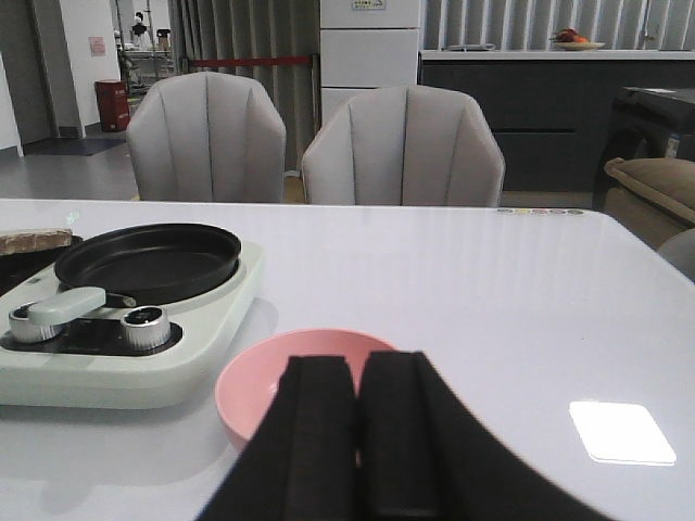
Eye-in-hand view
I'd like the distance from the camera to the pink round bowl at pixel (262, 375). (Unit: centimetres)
38.2

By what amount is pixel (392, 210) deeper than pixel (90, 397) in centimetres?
52.5

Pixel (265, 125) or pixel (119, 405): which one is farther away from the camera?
pixel (265, 125)

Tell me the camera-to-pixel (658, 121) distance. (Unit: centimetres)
178.9

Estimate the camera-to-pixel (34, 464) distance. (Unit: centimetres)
36.4

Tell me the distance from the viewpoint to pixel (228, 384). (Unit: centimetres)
35.0

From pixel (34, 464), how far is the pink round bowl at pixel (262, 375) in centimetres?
16.2

